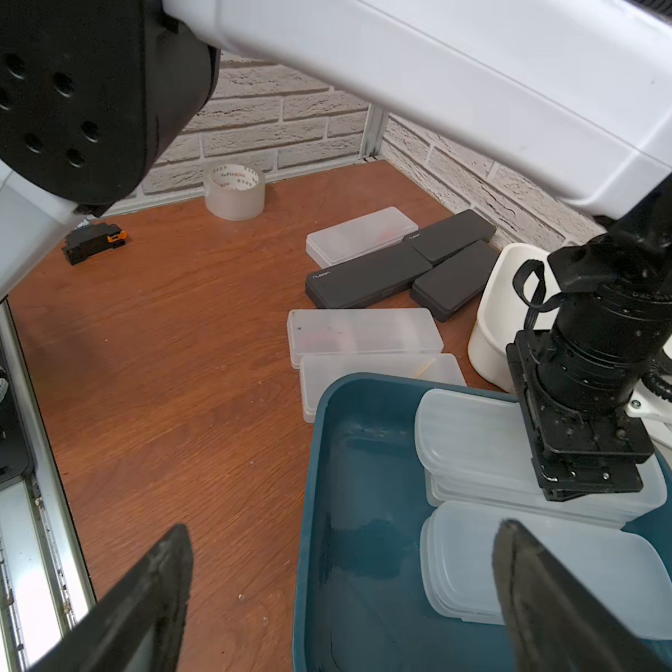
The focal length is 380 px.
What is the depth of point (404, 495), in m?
0.37
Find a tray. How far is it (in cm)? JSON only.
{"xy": [367, 624], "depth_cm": 30.0}
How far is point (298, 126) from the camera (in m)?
0.77
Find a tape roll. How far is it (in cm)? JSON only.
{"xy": [248, 178], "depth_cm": 64.3}
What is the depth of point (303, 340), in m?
0.45
